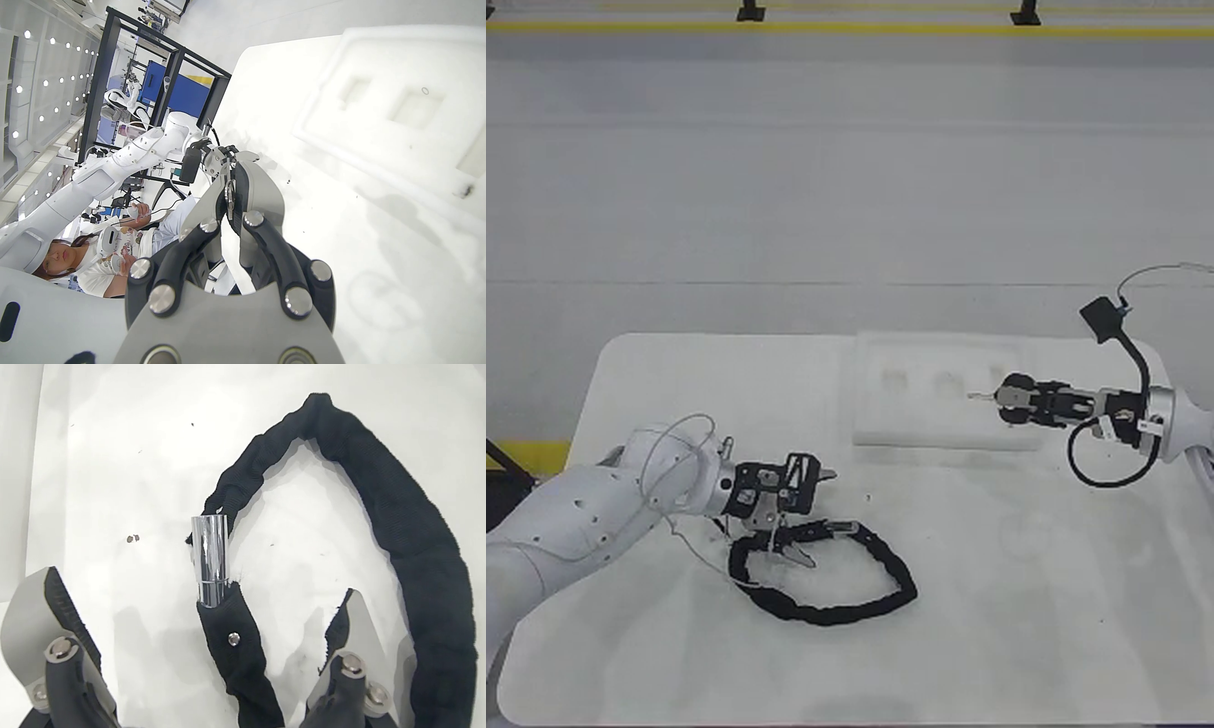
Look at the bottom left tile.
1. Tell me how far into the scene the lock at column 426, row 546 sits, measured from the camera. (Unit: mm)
Roughly 134 mm.
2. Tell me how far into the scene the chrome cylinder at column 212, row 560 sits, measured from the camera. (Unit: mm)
Roughly 138 mm.
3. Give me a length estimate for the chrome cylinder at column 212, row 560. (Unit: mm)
Estimated 48 mm.
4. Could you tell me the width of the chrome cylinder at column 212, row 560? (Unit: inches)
I'd say 0.7 in.
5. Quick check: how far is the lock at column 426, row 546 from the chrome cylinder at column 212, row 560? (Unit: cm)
About 11.1 cm.
